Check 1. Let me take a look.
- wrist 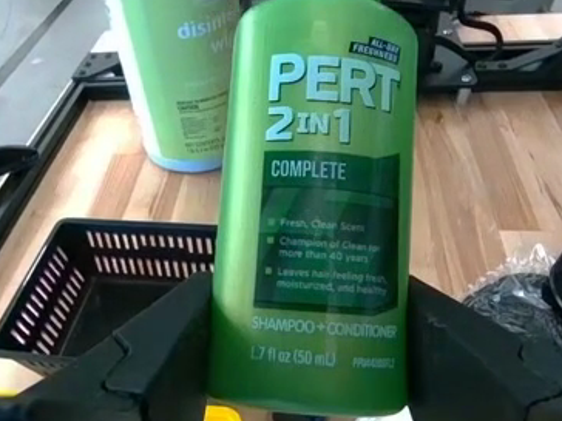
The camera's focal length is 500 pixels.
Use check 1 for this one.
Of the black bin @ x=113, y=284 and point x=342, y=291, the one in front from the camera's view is point x=342, y=291.
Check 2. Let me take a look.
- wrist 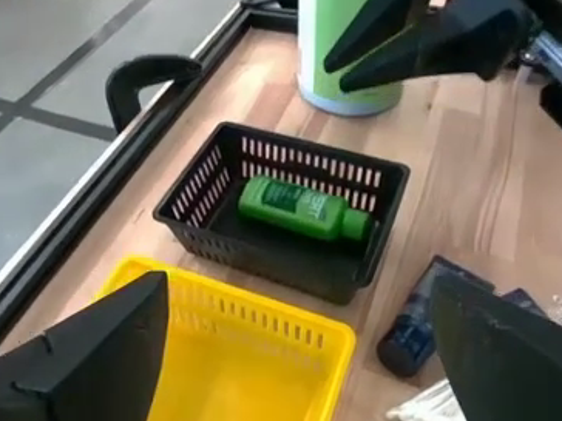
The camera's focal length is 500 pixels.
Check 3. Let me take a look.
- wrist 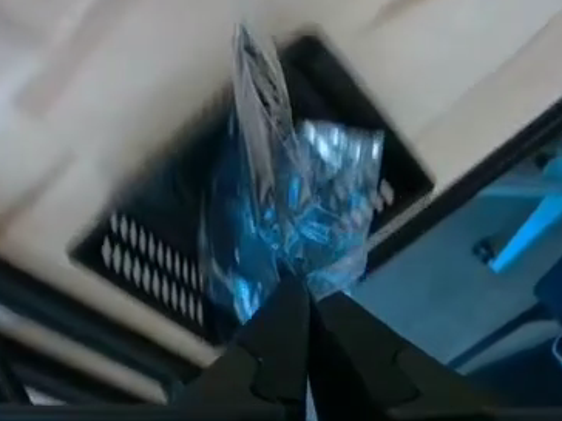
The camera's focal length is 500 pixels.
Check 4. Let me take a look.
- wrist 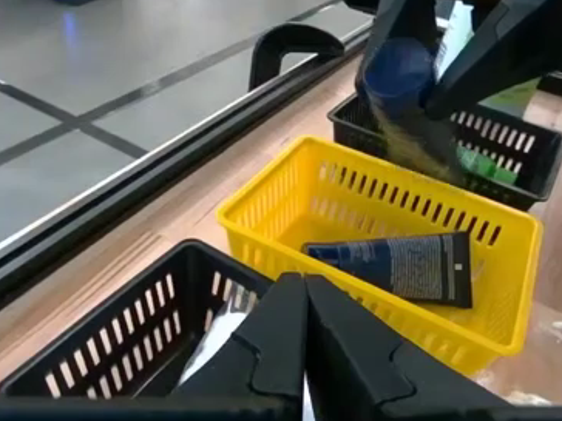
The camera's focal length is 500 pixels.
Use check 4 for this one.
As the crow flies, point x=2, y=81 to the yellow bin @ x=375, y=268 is 96.1 in.
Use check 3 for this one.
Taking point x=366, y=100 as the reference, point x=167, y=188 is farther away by 1.8 in.
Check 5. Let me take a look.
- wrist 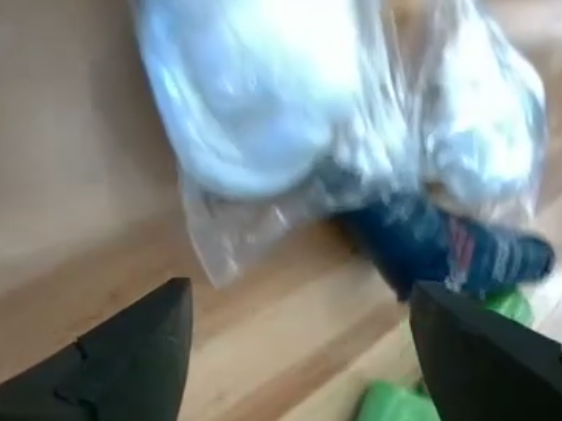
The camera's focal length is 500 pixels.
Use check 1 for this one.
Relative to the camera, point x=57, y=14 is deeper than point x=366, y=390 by 112.6 in.
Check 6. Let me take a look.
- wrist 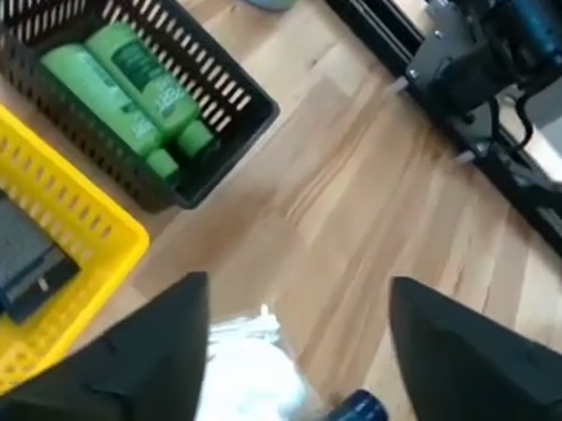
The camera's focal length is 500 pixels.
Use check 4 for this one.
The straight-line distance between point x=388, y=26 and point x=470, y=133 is 8.6 in.
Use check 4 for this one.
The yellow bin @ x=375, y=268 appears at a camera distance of 11.3 in.
